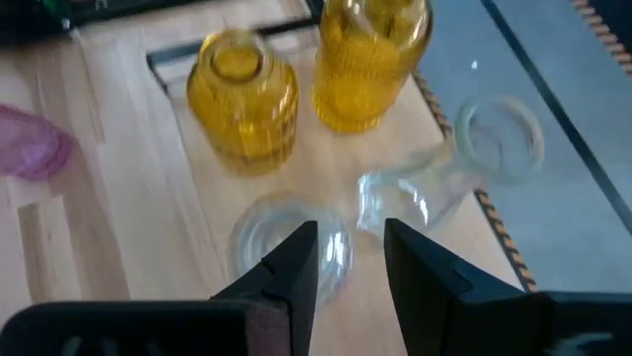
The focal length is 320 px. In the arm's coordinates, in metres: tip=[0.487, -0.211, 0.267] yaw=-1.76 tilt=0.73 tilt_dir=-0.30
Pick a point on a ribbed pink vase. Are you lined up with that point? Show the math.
Ribbed pink vase: pixel (36, 144)
Going straight down, the gripper lands at: (307, 279)
Offset right in the image: about -0.289 m
Offset up in the image: about 0.127 m
Image right, in the arm's axes = (cos(yaw), sin(yaw)) = (cos(-1.76), sin(-1.76)) = (-0.188, -0.982)
Image up, in the arm's axes = (-sin(yaw), cos(yaw)) = (0.982, -0.188)
Move = offset right * image right + offset up * image up = -0.289 * (-0.188, -0.982) + 0.127 * (0.982, -0.188) = (0.179, 0.260) m
Target = tip + move = (0.487, -0.211) + (0.179, 0.260) = (0.666, 0.049) m
Distance to move = sqrt(0.179^2 + 0.260^2) = 0.316 m
Lined up (within 0.02 m)? 0.316 >= 0.02, so no
